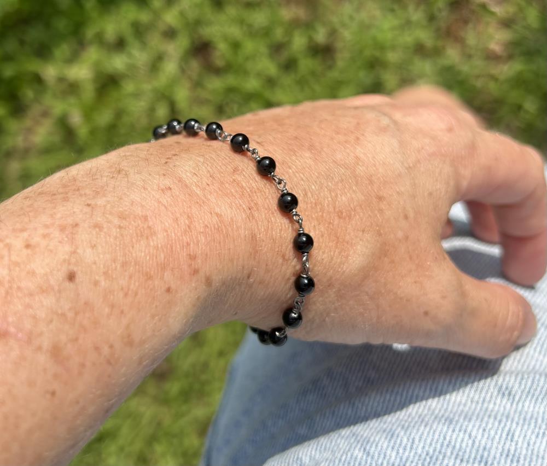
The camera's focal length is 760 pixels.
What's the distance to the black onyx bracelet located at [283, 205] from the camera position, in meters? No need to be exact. 0.19
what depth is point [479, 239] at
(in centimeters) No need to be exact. 26
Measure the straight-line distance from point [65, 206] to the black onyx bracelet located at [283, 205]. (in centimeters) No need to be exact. 5
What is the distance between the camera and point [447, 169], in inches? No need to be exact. 8
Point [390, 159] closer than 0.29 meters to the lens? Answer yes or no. yes
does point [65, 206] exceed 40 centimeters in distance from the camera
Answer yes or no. no
